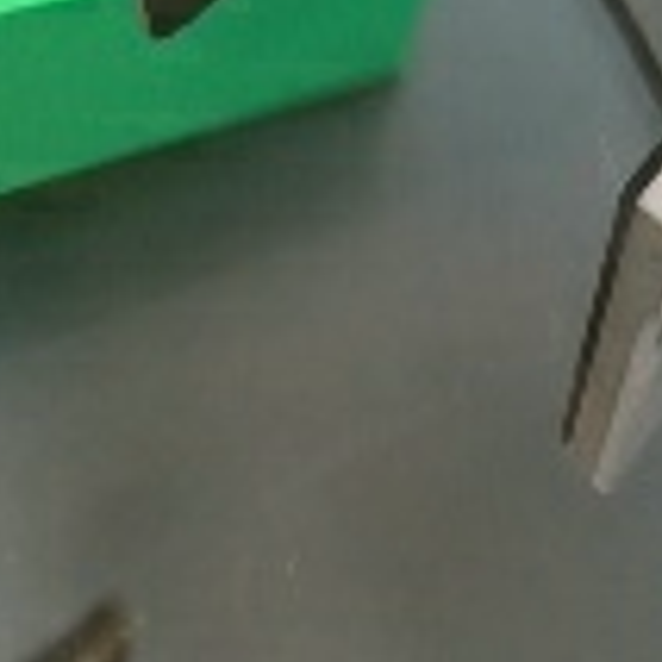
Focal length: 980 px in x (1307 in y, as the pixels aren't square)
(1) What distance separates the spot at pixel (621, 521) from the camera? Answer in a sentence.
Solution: I'd say 0.252 meters.
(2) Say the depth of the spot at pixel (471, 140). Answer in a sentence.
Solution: The depth is 0.287 meters.
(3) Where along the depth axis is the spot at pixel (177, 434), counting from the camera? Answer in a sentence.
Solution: I'd estimate 0.233 meters.
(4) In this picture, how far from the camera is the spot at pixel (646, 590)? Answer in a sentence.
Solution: That's 0.246 meters.
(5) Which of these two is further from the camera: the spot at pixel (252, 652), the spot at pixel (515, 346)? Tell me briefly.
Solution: The spot at pixel (515, 346).
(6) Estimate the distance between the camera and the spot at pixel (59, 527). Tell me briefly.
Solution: Close to 0.218 meters.
